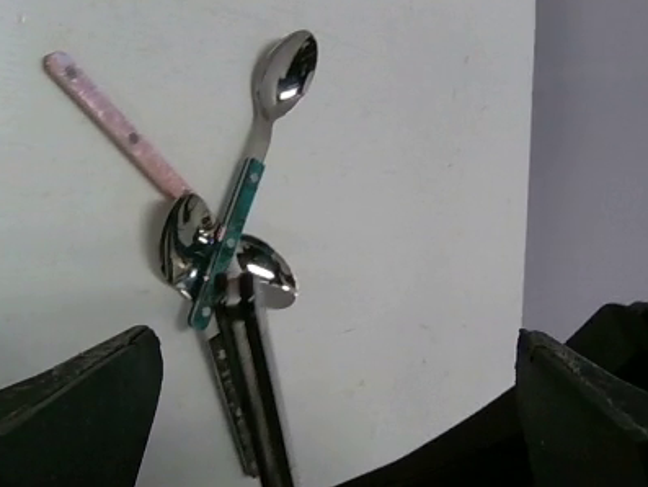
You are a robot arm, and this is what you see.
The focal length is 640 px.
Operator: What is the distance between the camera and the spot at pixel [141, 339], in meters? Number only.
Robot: 0.140
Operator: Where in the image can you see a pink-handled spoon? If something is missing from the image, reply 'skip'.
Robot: [118, 126]
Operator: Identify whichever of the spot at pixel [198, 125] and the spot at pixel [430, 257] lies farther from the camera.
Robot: spot at pixel [430, 257]
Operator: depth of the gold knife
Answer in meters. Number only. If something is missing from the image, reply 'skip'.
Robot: skip
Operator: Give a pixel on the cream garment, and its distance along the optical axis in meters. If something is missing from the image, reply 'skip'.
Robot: skip
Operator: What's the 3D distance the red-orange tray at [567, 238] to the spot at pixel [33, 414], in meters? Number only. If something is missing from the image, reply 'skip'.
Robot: skip
